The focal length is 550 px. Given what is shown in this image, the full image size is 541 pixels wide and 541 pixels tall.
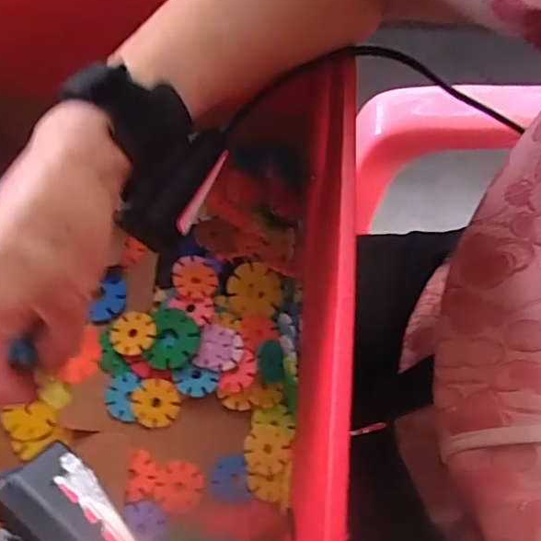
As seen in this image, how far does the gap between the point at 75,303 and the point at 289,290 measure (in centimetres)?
19.3

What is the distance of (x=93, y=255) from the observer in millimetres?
242

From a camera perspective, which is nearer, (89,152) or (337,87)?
(89,152)

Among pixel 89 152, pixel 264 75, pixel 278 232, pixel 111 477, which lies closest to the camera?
pixel 89 152

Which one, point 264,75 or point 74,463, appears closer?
point 74,463

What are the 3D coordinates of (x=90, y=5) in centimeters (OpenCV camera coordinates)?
(-11.2, -16.5, 34.6)

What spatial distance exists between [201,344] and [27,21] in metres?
0.238

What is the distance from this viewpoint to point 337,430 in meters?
0.217

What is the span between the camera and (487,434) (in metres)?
0.266

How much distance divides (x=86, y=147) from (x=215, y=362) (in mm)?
190

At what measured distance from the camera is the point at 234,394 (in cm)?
38.2

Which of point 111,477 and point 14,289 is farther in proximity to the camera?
point 111,477

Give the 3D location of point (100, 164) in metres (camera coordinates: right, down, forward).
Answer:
(-0.073, -0.046, 0.237)

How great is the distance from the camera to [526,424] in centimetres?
25.8

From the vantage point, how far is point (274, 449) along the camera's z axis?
1.218ft

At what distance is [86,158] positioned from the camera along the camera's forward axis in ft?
0.769

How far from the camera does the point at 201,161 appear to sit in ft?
0.967

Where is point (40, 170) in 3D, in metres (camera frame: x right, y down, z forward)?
(-0.098, -0.043, 0.235)

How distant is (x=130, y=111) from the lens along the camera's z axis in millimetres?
240

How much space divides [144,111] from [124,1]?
0.474 feet

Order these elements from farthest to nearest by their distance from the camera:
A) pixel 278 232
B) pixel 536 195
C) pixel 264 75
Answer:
1. pixel 278 232
2. pixel 264 75
3. pixel 536 195

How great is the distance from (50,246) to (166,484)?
19.2 cm

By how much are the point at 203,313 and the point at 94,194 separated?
17.0 cm
